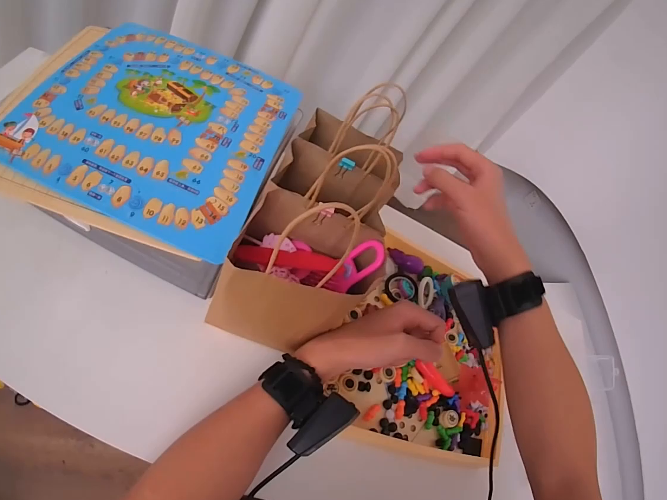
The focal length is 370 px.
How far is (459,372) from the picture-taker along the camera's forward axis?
482 millimetres

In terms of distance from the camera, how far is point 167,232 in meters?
0.272

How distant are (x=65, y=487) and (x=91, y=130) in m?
0.883

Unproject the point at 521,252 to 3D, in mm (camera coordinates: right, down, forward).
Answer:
(182, 3, 320)

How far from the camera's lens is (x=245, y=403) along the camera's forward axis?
293 millimetres

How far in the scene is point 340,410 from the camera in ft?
1.024

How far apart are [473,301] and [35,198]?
0.415m

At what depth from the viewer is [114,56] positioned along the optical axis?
0.333 m

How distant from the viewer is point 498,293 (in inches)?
12.79

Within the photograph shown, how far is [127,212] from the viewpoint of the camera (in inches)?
10.29

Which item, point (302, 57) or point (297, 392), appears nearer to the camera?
point (297, 392)

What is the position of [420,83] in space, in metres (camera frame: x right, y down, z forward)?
(0.211, -0.401, 0.797)

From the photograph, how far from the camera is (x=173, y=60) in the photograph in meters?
0.372

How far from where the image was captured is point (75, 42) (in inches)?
12.59

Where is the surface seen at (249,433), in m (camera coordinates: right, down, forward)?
(-0.071, 0.157, 0.277)

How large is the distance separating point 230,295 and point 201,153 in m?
0.140

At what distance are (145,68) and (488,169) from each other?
40.1cm

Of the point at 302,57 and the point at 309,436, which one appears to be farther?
the point at 302,57

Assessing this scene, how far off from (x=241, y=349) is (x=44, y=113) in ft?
1.104

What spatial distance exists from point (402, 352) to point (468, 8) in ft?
2.481
